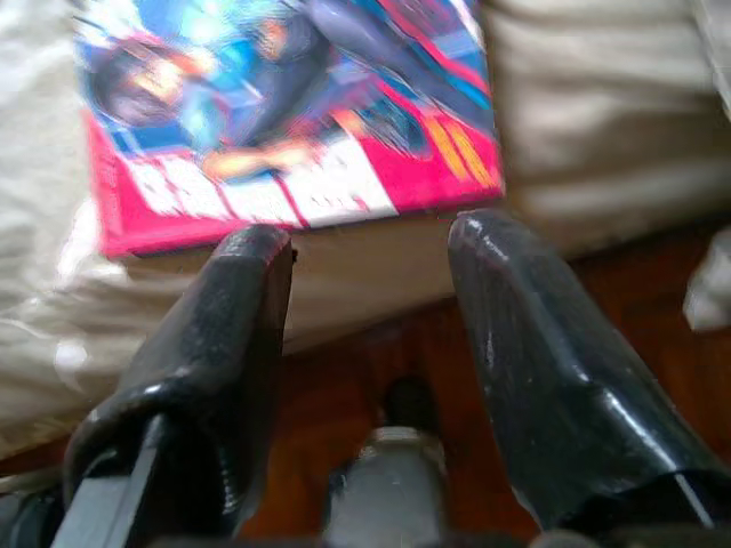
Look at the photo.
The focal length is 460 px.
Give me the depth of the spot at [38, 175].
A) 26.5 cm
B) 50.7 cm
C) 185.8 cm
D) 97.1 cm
A) 26.5 cm
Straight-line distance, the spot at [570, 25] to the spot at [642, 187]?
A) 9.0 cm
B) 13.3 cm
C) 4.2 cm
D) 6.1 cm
A) 9.0 cm
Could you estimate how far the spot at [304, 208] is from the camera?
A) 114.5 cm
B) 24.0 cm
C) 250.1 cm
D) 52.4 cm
B) 24.0 cm
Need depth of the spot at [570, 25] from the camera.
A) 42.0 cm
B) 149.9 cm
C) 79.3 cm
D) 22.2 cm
D) 22.2 cm
